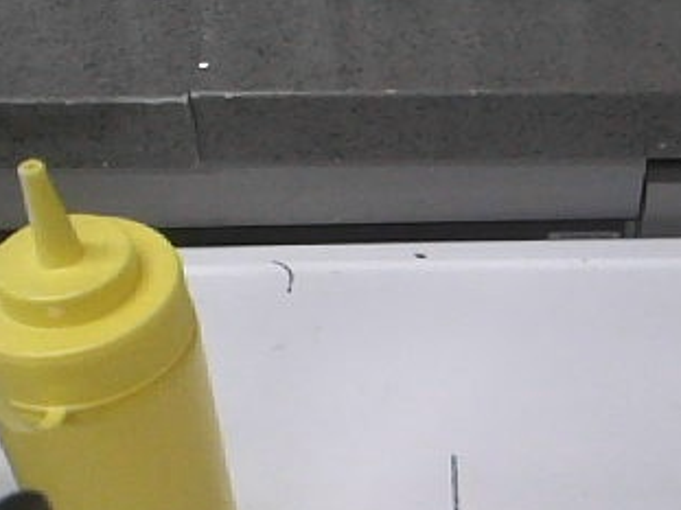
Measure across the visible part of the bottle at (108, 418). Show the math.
Real size ~ 5.9 cm
Edge pixels: (14, 469), (207, 367)
Size in the image = sqrt((207 - 14)**2 + (469 - 367)**2) = 218 px
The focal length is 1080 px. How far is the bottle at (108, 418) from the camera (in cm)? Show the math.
Depth = focal length * real size / size in the image = 1080 * 5.9 / 218 = 29.2 cm
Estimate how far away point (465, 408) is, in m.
0.479
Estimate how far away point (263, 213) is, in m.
0.567
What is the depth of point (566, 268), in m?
0.553
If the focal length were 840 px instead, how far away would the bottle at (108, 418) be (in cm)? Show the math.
Depth = focal length * real size / size in the image = 840 * 5.9 / 218 = 22.7 cm
